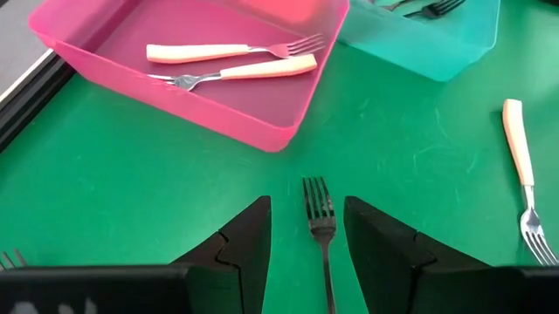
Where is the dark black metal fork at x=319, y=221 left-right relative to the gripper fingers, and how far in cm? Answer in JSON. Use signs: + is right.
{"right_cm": 2.3}
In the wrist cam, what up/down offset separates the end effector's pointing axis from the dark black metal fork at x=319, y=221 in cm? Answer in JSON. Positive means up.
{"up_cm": -8.8}
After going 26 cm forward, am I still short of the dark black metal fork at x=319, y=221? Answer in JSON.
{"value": false}
